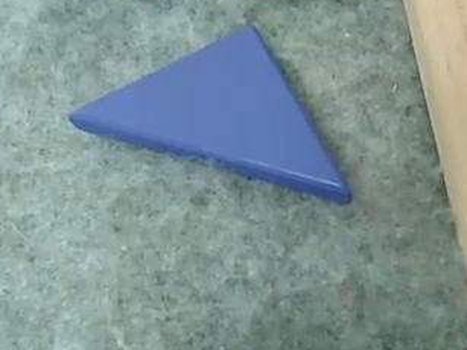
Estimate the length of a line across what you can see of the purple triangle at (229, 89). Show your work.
Real span ≈ 2.8 cm
Edge pixels: (209, 160), (248, 25)
Apparent span = √((248 − 209)² + (160 − 25)²) = 141 px
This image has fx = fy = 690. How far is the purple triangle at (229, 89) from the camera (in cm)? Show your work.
Distance from the camera = focal length × real span ÷ apparent span = 690 × 2.8 ÷ 141 = 13.7 cm
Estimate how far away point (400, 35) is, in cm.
13.8
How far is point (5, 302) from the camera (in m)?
0.12
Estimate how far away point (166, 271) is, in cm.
12.5
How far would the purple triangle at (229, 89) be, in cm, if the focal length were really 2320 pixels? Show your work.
Distance from the camera = focal length × real span ÷ apparent span = 2320 × 2.8 ÷ 141 = 46.1 cm
